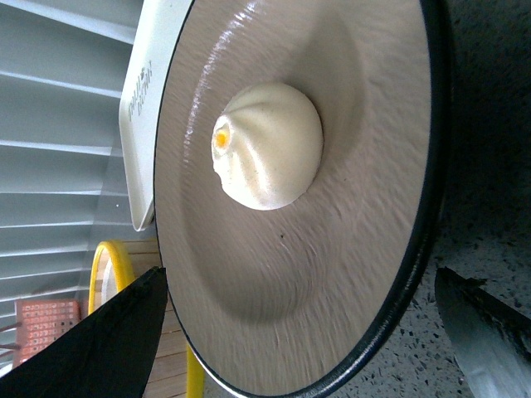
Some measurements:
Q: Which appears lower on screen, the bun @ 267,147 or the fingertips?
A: The fingertips
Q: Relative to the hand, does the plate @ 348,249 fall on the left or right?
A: Right
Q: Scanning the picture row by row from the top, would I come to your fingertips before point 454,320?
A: Yes
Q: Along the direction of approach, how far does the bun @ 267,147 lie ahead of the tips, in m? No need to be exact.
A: 0.05m
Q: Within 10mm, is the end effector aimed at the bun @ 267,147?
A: No
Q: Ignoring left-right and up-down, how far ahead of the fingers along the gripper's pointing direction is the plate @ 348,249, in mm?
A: 12mm
